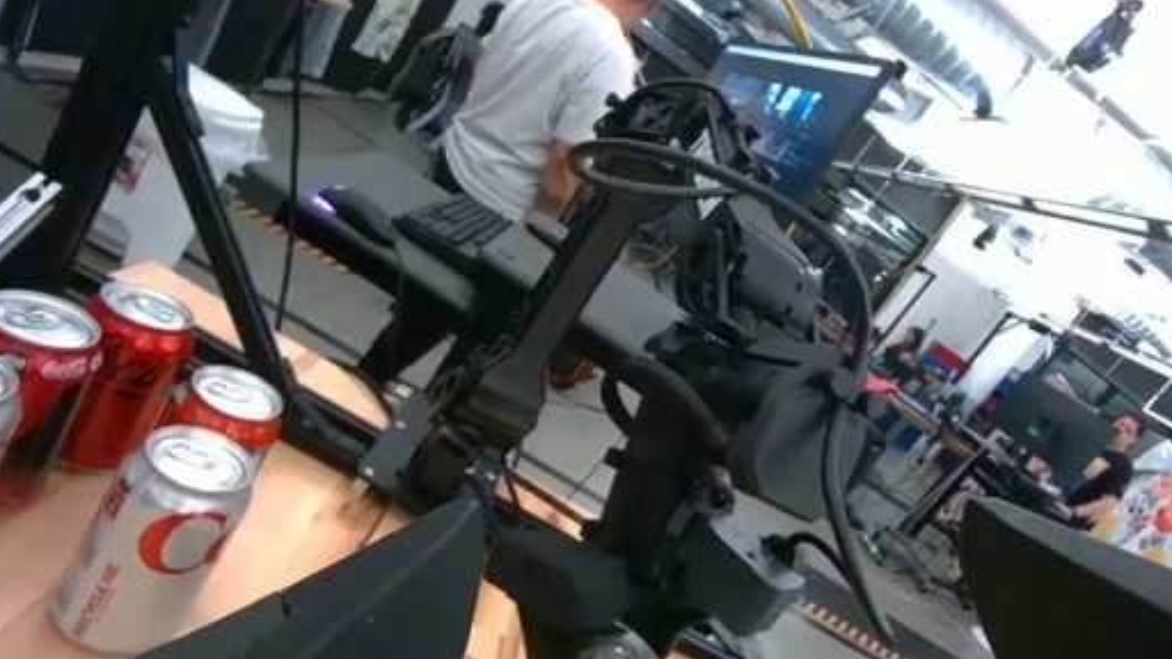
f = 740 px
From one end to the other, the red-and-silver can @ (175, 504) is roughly 13.2 centimeters.
